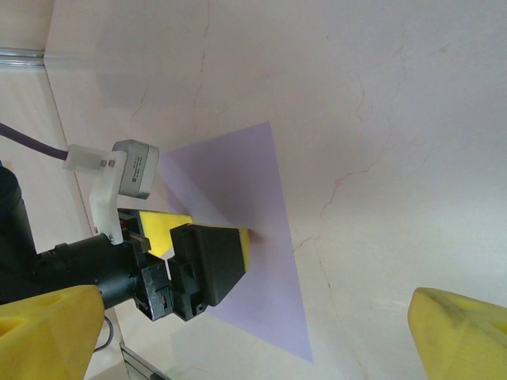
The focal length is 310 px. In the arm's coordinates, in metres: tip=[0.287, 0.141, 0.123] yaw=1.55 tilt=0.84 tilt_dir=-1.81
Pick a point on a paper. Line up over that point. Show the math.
Paper: pixel (223, 180)
Spot straight below the gripper: (410, 211)
Gap right in the picture ~ -0.167 m
Gap up in the picture ~ -0.016 m (as if seen from straight overhead; perspective puts the point's pixel above the landing spot)
Picture right, in the arm's axes = (cos(yaw), sin(yaw)) = (cos(1.55), sin(1.55)) = (0.021, 1.000)
Picture up, in the arm's axes = (-sin(yaw), cos(yaw)) = (-1.000, 0.021)
Move = gap right * picture right + gap up * picture up = -0.167 * (0.021, 1.000) + (-0.016) * (-1.000, 0.021) = (0.012, -0.167) m
Target = tip + move = (0.287, 0.141) + (0.012, -0.167) = (0.299, -0.026) m
Length of the move = sqrt(0.012**2 + (-0.167)**2) = 0.167 m
Lined up before the move (within 0.02 m)? 0.167 >= 0.02, so no
